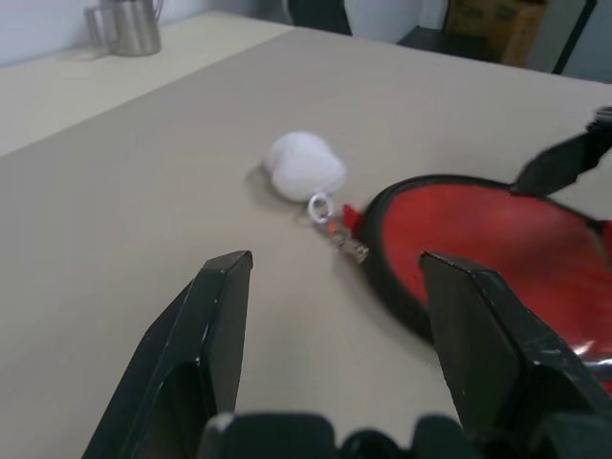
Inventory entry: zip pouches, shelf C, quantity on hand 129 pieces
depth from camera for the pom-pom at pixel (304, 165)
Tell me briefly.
The pom-pom at pixel (304, 165) lies at roughly 27.1 cm from the camera.
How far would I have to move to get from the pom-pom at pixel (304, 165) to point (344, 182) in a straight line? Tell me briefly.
Between the pom-pom at pixel (304, 165) and point (344, 182), the distance is 5.3 cm.
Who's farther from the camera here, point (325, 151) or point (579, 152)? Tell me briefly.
Between point (325, 151) and point (579, 152), the more distant from the lens is point (325, 151).
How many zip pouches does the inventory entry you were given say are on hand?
129 pieces
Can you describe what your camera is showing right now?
Two dark gripper fingers reach over a pale table holding a white ball with a metal ring beside it, a red item with black edging, and a metal cup in the background.
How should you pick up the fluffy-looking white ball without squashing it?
Grip it gently from both sides
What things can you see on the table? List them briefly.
White ball, metal ring, red item with black edging, metal cup
